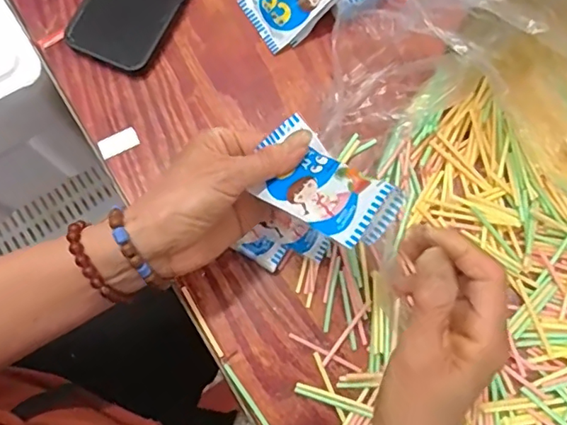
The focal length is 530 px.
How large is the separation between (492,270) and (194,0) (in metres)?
0.360

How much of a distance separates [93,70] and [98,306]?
0.774 ft

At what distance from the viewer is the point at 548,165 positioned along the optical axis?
0.420m

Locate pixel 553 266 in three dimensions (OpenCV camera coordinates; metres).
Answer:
(0.216, 0.043, 0.414)

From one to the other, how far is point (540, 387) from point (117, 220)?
327 millimetres

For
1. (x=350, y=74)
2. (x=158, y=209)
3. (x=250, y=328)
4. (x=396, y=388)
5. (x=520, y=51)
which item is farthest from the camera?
(x=350, y=74)

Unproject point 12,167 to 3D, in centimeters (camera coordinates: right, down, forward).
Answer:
(-28.2, -4.7, 55.6)

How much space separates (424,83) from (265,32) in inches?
5.88

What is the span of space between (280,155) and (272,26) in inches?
7.71

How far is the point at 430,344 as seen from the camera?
0.275 meters

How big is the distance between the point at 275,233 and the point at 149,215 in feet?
0.392

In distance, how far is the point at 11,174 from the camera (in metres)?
0.564

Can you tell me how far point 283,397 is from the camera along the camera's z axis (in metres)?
0.398

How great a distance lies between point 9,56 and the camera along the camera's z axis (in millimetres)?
461

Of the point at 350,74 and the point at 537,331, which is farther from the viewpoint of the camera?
the point at 350,74

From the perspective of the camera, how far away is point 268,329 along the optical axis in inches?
16.20

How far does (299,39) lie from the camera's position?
467 mm

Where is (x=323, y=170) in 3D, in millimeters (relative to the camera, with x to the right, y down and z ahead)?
(25, -25, 318)

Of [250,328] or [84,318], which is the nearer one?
[84,318]

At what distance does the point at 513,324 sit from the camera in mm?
404

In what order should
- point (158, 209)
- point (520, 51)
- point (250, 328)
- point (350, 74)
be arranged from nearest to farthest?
point (158, 209), point (520, 51), point (250, 328), point (350, 74)

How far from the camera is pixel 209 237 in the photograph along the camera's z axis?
1.124 feet

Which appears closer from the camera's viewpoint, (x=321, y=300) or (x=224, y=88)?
(x=321, y=300)
